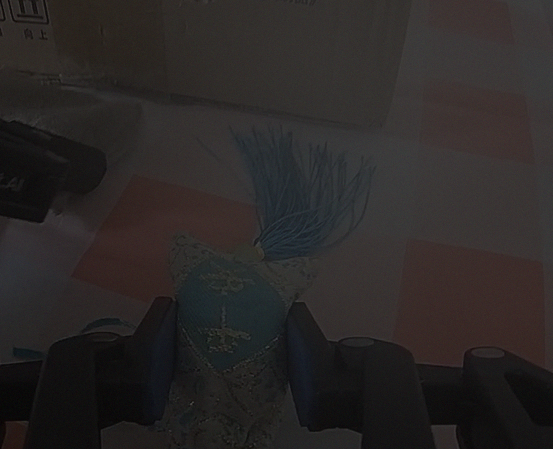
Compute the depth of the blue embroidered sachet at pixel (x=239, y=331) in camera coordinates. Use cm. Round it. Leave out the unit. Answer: 14
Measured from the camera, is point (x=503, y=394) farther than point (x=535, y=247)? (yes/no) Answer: No
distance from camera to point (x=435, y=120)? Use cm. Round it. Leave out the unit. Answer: 26
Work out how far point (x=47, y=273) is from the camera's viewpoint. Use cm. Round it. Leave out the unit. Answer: 19
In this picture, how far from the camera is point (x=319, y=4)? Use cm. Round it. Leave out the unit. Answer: 21
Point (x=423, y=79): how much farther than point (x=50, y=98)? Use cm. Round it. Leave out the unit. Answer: 7
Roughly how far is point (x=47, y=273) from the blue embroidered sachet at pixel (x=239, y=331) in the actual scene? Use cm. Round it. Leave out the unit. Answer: 9
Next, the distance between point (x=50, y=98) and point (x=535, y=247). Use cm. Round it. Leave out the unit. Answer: 20
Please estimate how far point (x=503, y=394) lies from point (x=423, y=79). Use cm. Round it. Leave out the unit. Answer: 23
